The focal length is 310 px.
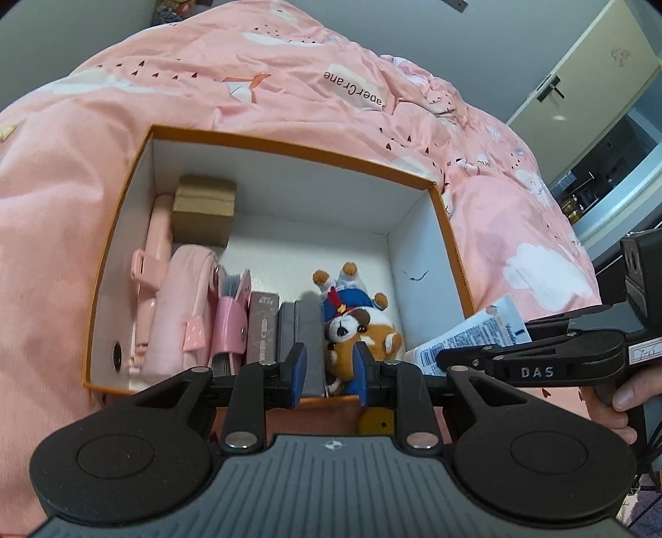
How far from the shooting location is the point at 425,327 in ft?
1.06

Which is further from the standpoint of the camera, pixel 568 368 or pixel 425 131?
pixel 425 131

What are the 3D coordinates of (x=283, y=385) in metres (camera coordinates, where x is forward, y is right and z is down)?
(0.099, -0.017, 0.037)

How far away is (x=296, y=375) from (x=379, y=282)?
0.918ft

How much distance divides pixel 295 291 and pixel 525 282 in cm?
31.4

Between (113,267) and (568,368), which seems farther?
(113,267)

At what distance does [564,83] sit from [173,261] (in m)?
2.50

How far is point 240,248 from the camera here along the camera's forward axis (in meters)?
0.33

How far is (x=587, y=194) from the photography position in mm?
3216

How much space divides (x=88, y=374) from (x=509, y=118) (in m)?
2.54

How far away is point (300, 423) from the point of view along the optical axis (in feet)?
0.87

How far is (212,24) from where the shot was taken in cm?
57.8

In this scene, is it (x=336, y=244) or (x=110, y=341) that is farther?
(x=336, y=244)

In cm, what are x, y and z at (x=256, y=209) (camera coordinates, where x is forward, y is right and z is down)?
(34.1, -8.9, -7.5)

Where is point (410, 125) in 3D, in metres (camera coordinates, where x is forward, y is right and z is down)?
(0.632, 0.173, -0.341)

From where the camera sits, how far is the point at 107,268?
165 millimetres

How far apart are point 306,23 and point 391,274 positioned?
110.9cm

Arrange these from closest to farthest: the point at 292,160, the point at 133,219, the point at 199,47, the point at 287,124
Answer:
1. the point at 133,219
2. the point at 292,160
3. the point at 287,124
4. the point at 199,47

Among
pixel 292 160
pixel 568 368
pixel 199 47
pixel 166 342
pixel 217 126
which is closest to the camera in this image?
pixel 568 368

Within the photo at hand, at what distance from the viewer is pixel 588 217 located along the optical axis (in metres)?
2.54

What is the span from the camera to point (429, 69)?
5.497 feet

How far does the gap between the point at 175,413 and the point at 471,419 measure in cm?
7.4

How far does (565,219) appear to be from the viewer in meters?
1.00
